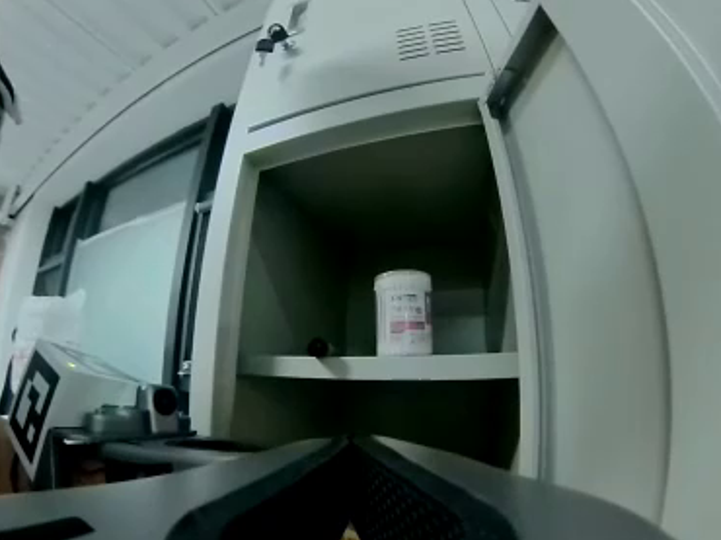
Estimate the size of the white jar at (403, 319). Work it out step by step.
Actual size ≈ 7.5 cm
Opposite edges: (402, 269), (405, 355)
Apparent size = sqrt((405 - 402)^2 + (355 - 269)^2) = 86 px
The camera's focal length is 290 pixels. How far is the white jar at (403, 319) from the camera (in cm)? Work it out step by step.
Distance from the camera = focal length * actual size / apparent size = 290 * 7.5 / 86 = 25.3 cm
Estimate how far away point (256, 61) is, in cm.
33.0
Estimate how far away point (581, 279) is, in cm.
13.8
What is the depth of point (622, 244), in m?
0.107
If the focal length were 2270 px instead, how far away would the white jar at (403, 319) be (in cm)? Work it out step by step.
Distance from the camera = focal length * actual size / apparent size = 2270 * 7.5 / 86 = 198.0 cm
